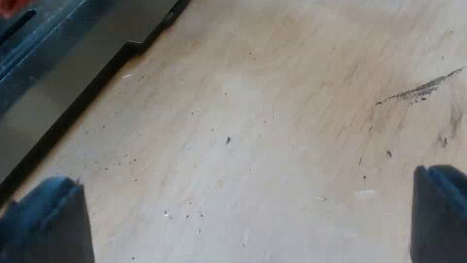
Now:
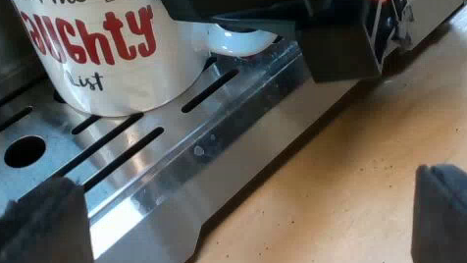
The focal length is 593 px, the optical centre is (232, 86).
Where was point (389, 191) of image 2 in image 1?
[135, 186]
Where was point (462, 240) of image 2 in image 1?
on the gripper
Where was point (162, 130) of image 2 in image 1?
out of view
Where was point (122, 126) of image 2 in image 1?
out of view
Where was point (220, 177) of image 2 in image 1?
out of view
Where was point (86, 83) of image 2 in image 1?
out of view
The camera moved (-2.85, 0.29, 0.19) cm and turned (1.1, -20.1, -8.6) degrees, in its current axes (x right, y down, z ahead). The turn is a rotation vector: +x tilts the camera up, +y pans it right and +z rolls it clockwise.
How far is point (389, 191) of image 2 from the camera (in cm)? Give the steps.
In image 1: (135, 186)
Lens distortion: small
Corrected for the turn = (135, 186) rotated by (-1.1, 20.1, 8.6) degrees = (330, 198)
Parallax in x = 330 − 389 = -59 px
Pixels from centre = 330 − 232 = 98 px
Depth = (focal length × move right − pixels from centre × move ahead) ÷ parallax = (593 × (-2.85) − 98 × 0.19) ÷ (-59) = (-1690.05 − 18.62) ÷ (-59) = -1708.67 ÷ (-59) = 29.0 cm
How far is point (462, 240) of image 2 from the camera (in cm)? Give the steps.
In image 1: it moves with the camera, so can't triangulate
Depth ≈ 9.7 cm
